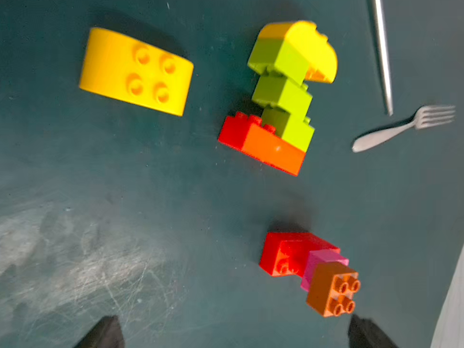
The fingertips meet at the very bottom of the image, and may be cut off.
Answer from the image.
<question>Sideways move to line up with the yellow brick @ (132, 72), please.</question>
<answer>left by 57 millimeters</answer>
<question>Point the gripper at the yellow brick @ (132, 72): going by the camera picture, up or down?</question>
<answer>up</answer>
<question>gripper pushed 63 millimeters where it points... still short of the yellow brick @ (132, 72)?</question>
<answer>yes</answer>
